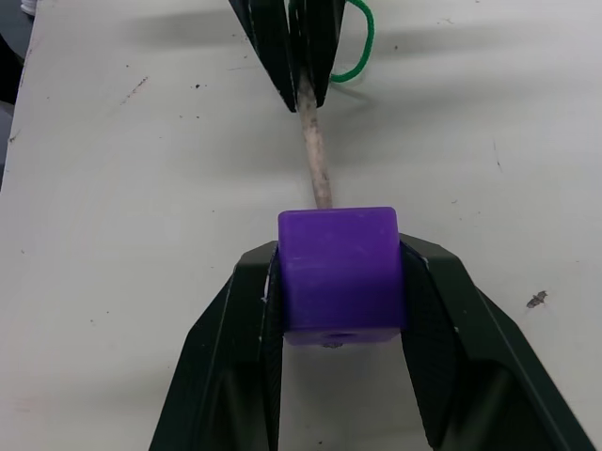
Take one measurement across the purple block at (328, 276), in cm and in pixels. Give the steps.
Actual size: about 2.6 cm
Opposite edges: (282, 279), (400, 272)
Apparent size = sqrt((400 - 282)^2 + (279 - 272)^2) = 118 px
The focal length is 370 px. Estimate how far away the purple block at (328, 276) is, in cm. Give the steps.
Depth = focal length * actual size / apparent size = 370 * 2.6 / 118 = 8.2 cm
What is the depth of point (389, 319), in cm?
7.8
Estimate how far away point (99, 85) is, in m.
0.139
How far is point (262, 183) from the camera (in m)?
0.116
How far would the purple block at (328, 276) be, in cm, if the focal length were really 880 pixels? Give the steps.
Depth = focal length * actual size / apparent size = 880 * 2.6 / 118 = 19.4 cm
